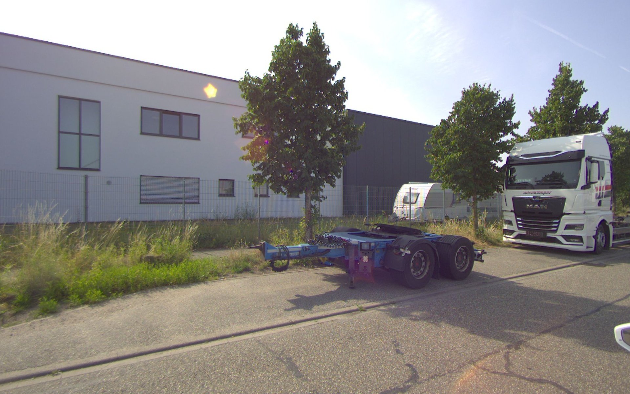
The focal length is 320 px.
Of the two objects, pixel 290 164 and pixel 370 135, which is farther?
pixel 370 135

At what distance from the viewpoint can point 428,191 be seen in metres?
18.7

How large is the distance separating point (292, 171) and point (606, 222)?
34.6 ft

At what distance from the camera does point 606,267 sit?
8.03 meters

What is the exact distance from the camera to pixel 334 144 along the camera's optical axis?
8.71 metres

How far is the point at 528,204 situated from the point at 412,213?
805cm

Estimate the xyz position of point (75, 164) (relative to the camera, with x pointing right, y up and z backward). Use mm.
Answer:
(-13899, 1961, -18587)

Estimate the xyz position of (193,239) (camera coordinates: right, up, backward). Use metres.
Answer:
(-4.06, -1.25, -10.57)

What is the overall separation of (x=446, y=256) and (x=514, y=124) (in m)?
8.45

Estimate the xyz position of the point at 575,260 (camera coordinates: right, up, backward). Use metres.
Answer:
(7.15, -1.63, -8.93)

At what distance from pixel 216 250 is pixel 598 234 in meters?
12.1

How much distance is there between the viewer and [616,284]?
6282 millimetres

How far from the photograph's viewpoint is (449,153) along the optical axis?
12.0m

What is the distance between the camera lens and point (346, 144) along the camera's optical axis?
8.90 metres

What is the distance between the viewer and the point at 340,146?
856cm

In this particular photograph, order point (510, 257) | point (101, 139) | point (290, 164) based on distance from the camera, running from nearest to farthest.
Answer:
point (290, 164) → point (510, 257) → point (101, 139)

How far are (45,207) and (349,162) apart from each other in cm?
1935

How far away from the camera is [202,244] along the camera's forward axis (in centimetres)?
1035

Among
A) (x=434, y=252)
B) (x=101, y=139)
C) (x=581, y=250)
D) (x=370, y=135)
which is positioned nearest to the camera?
(x=434, y=252)

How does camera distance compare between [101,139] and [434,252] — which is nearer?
[434,252]

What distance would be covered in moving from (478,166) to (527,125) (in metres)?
7.36

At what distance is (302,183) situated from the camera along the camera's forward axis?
8.03 meters
